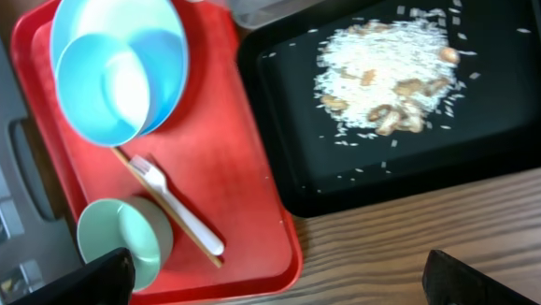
<question>Okay, the surface at column 309, row 302 versus the surface at column 455, row 203: which one's closer to the camera? Reply in plain English.</question>
<answer>Checking the surface at column 309, row 302 against the surface at column 455, row 203, the one with less depth is the surface at column 455, row 203.</answer>
<question>Quick one: depth of the surface at column 374, row 176? I need it in centimeters. Reply in plain English.</question>
<answer>From the look of it, the surface at column 374, row 176 is 30.9 cm from the camera.</answer>
<question>Tell me the distance from the viewpoint to the surface at column 14, row 148. I need it in centimeters. Reply in plain English.</question>
<answer>The image puts the surface at column 14, row 148 at a depth of 41.5 cm.</answer>
<question>Determine whether the surface at column 432, row 94 is positioned at a distance of less than 21 cm from the camera.</question>
<answer>nope</answer>
